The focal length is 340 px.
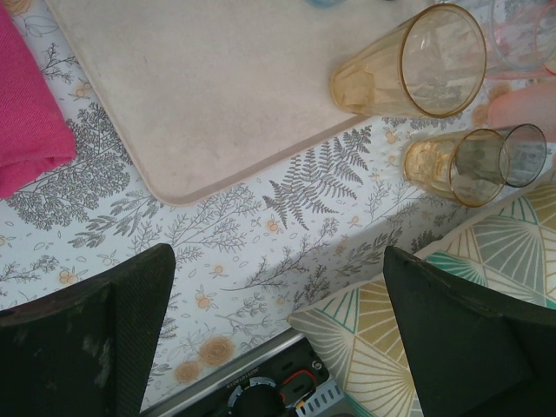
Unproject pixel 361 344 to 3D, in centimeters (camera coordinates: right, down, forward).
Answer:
(8.7, 13.5, 33.8)

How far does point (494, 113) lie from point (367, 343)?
0.351 m

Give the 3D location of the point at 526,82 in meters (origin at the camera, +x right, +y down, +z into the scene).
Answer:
(0.347, -0.175, 0.465)

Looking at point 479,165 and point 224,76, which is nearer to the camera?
point 224,76

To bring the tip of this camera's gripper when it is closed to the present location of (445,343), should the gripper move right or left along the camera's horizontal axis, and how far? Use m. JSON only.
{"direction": "right", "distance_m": 0.046}

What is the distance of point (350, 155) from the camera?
0.408 meters

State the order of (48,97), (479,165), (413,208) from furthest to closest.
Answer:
(413,208), (479,165), (48,97)

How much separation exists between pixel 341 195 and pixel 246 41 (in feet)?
0.664

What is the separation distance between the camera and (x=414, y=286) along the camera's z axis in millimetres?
115

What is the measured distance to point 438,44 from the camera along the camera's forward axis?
0.911ft

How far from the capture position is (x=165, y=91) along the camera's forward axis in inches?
13.06

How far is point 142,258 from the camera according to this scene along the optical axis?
0.122 metres

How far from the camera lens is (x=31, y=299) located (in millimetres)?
335

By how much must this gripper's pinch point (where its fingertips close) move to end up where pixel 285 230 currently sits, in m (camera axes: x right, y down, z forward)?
(0.011, 0.007, 0.253)

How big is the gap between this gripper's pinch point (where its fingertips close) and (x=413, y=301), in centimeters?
5.8

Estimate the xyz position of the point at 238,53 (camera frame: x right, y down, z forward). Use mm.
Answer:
(-37, -159, 345)

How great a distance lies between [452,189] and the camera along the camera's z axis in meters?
0.353

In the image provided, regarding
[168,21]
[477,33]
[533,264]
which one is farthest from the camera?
[533,264]

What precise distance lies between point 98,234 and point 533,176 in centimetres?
49.2

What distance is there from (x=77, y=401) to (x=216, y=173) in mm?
295

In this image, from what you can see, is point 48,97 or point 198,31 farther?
point 198,31

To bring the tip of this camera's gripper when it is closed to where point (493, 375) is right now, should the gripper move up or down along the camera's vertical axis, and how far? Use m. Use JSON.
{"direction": "down", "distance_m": 0.018}

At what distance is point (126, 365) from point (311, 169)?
32.1 cm

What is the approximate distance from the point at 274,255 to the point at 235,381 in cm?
16.3

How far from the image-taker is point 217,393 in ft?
1.346

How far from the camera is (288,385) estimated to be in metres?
0.432

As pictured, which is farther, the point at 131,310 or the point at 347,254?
the point at 347,254
